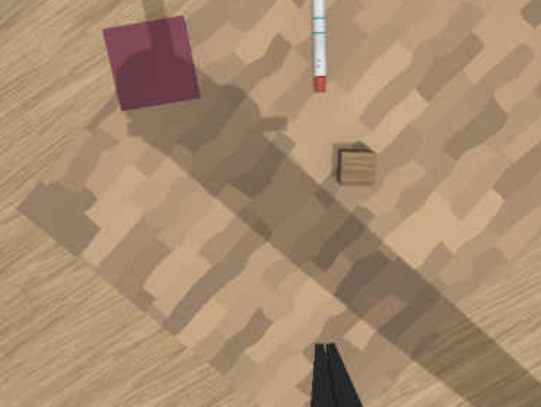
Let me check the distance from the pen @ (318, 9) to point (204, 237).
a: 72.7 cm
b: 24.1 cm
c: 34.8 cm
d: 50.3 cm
b
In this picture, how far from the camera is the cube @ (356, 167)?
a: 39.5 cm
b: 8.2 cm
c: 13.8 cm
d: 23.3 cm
a
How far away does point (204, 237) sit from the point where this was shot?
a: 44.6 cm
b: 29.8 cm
a
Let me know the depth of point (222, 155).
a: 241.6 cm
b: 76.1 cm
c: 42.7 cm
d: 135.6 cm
c
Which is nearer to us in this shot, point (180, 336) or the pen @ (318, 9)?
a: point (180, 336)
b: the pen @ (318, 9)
b
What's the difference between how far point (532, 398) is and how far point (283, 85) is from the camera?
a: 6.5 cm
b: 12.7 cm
a
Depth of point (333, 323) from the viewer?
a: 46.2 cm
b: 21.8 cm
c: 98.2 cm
a
